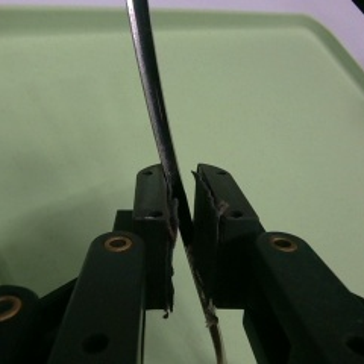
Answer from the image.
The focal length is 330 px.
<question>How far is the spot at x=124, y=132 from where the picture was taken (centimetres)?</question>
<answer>16.5</answer>
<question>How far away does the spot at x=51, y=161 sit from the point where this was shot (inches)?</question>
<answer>5.4</answer>
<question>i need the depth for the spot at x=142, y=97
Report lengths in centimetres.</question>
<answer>18.3</answer>
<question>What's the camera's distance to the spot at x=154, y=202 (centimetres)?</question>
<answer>8.2</answer>
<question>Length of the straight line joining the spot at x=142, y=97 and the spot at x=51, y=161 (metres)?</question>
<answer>0.069</answer>
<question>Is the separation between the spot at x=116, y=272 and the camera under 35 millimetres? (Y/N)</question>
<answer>N</answer>
